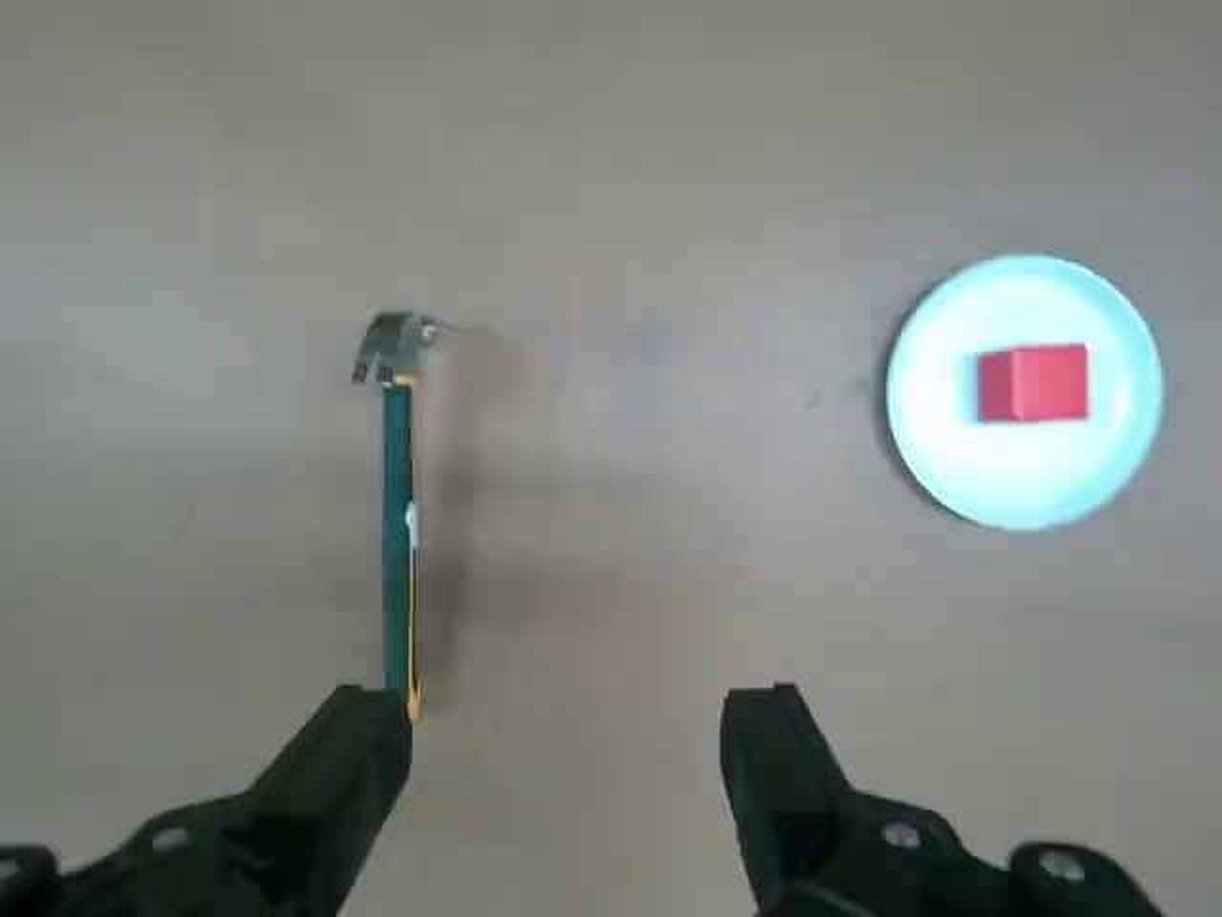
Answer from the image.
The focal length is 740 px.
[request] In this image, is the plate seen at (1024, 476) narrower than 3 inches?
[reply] no
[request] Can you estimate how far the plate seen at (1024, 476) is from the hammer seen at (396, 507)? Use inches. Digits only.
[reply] 17.1
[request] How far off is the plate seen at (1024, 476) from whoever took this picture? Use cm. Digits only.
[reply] 51.9
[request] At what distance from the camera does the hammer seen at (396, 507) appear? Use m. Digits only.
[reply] 0.482
